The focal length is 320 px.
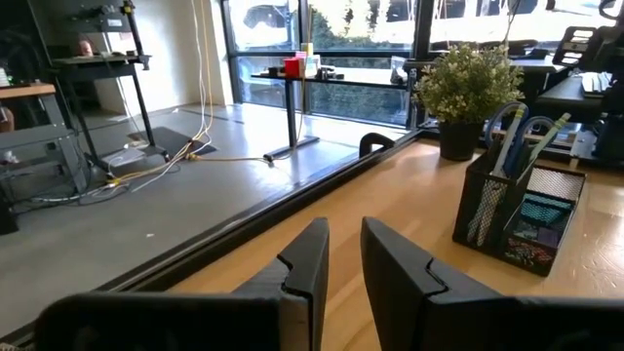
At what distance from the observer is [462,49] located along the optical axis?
0.584 metres

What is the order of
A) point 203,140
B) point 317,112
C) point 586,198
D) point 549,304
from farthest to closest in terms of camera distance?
point 317,112 > point 203,140 > point 586,198 > point 549,304

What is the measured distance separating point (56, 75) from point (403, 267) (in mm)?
3066

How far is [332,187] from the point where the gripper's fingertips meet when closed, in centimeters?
43.1

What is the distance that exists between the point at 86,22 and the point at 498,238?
10.147 ft

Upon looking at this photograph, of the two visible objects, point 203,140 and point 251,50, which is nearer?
point 203,140

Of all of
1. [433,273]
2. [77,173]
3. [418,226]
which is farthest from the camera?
[77,173]

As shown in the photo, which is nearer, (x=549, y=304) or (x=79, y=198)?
(x=549, y=304)

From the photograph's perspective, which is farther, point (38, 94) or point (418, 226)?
point (38, 94)

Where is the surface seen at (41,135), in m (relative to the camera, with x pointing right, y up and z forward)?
(-1.946, 0.311, 2.222)

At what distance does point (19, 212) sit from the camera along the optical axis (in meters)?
2.188

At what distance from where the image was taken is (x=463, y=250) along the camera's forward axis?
38.7cm

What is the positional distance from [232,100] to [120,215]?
3.316 meters

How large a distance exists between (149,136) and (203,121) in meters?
1.151

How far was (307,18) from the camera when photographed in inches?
141.56

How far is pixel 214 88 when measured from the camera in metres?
4.838

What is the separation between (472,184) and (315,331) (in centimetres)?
34.8

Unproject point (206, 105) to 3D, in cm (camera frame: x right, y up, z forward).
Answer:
(-173.0, 116.3, 501.7)

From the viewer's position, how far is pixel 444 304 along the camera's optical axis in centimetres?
5.3

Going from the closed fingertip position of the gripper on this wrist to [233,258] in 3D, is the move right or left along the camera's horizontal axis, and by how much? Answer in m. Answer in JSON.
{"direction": "left", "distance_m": 0.107}

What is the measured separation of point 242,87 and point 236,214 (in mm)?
3316

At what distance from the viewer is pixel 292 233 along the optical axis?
1.378ft

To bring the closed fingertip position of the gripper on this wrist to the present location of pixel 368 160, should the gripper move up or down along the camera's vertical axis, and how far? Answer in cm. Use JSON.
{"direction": "up", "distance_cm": 5.5}

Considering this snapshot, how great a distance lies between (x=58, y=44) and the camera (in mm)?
2387

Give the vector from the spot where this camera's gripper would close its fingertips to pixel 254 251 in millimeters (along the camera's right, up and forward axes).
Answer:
(-84, -70, 278)

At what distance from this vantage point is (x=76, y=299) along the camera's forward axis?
1.42 inches

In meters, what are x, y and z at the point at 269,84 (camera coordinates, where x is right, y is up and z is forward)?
(-0.648, 1.354, 4.525)
